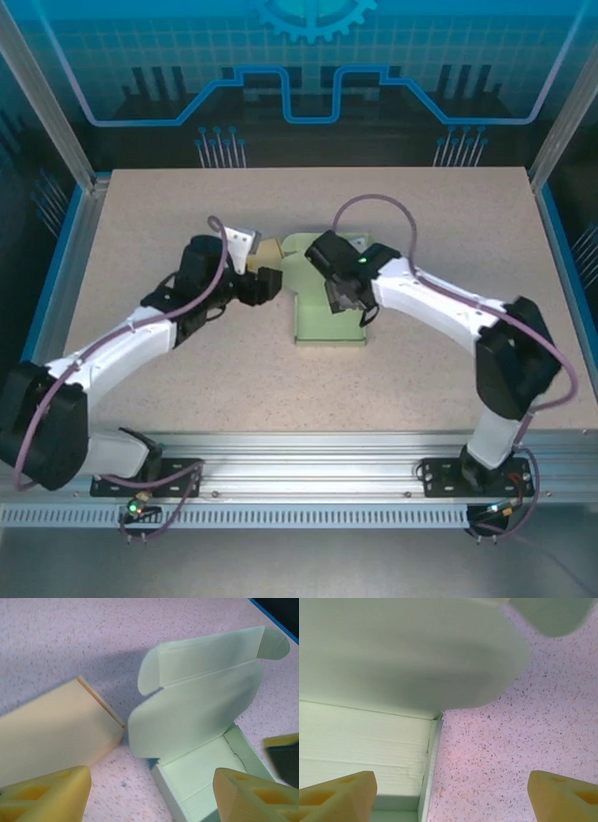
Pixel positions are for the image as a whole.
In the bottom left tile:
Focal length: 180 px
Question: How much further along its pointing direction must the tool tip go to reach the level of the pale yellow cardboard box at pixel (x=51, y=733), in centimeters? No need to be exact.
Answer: Around 10cm forward.

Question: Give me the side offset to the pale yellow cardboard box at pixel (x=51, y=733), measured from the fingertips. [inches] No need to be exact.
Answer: Best guess: 5in left.

